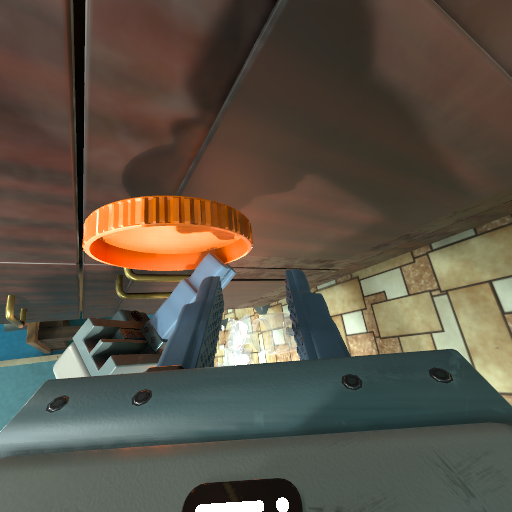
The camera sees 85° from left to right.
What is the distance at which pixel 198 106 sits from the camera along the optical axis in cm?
16.5

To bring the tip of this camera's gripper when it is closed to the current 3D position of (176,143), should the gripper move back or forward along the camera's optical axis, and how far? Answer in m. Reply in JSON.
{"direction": "forward", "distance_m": 0.028}

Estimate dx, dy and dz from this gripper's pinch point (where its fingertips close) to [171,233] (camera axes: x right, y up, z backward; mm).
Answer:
(-57, 34, -27)

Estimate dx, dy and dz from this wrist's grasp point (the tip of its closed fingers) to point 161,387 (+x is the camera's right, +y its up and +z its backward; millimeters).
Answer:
(-22, -14, 93)

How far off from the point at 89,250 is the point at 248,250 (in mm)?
99

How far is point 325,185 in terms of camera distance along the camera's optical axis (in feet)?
0.861

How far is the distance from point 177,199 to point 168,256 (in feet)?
0.336

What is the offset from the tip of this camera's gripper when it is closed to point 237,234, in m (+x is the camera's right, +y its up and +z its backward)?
(-0.010, 0.031, 0.000)

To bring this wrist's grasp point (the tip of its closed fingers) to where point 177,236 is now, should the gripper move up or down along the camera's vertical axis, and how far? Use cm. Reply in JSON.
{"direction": "up", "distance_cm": 3.3}

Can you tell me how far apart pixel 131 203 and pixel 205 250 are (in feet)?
0.329

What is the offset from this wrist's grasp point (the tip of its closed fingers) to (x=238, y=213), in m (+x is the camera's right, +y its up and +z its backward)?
(-0.009, 0.045, -0.006)

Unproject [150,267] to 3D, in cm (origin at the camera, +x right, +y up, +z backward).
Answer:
(-8.5, -0.9, -22.4)

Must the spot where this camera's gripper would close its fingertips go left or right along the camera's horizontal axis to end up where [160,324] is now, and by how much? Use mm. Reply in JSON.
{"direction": "left", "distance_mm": 74}

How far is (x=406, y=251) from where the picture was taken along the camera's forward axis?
571 millimetres

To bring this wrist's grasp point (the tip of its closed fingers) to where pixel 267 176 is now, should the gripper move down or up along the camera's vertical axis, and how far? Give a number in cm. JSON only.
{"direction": "up", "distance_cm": 8.6}

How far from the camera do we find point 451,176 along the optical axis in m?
0.281

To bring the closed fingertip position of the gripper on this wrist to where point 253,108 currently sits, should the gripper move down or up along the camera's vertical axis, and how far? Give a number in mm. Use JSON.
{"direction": "up", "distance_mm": 107}

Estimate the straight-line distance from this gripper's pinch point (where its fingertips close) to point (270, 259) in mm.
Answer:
319

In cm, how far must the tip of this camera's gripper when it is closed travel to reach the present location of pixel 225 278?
6.8

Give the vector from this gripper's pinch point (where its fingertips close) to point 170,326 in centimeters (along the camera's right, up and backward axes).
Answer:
(-6.4, -3.5, -5.0)
